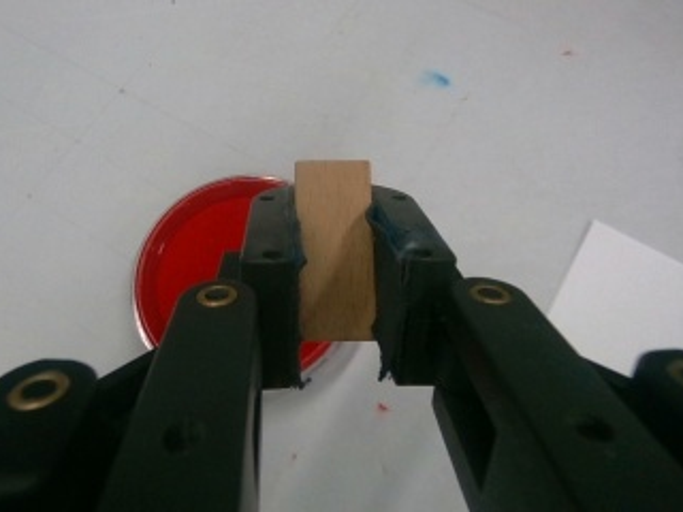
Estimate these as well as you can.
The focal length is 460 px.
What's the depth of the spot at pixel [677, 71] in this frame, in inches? 8.3
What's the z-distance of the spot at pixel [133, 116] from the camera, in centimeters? 19.2
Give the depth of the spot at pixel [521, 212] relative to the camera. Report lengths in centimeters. 18.6
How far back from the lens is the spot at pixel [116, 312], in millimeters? 165
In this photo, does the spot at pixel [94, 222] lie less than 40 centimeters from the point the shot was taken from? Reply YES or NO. YES
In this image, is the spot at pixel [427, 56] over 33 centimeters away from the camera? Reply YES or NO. NO
